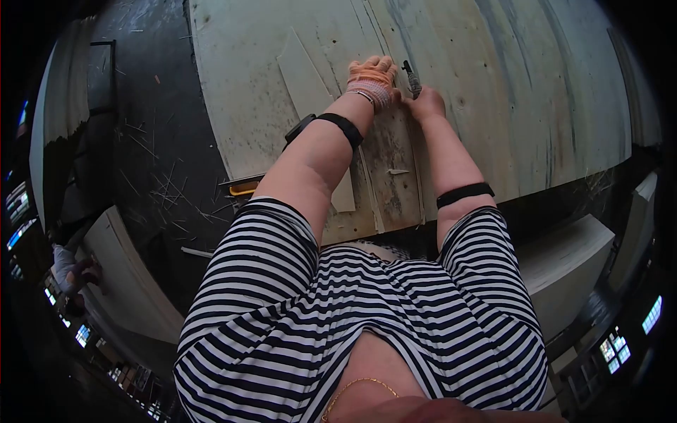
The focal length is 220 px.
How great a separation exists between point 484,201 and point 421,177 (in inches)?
10.44

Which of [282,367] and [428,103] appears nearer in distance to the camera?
[282,367]

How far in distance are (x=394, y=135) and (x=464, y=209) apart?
267 millimetres

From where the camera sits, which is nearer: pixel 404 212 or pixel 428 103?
pixel 428 103

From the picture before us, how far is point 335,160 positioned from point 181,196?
1.56 meters

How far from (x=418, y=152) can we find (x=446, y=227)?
25.1cm

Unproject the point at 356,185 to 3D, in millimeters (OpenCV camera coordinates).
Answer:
(38, -78, 520)

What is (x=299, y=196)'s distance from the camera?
238 millimetres

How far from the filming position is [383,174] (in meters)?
0.50

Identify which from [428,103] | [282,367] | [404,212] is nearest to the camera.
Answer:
[282,367]

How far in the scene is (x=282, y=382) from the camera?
0.12 metres

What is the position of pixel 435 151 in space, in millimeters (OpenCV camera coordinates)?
(159, -111, 327)

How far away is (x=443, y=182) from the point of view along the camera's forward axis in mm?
303

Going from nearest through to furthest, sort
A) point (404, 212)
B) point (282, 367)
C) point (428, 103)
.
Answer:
1. point (282, 367)
2. point (428, 103)
3. point (404, 212)

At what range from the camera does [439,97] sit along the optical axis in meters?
0.36

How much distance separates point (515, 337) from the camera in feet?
0.42

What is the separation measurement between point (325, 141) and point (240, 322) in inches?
9.06

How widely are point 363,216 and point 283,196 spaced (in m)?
0.34

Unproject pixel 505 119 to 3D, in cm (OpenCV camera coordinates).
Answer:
(44.5, -26.7, 41.3)

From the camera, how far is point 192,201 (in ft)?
4.32

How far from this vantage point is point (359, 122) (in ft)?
1.01

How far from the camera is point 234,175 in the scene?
1.725 ft
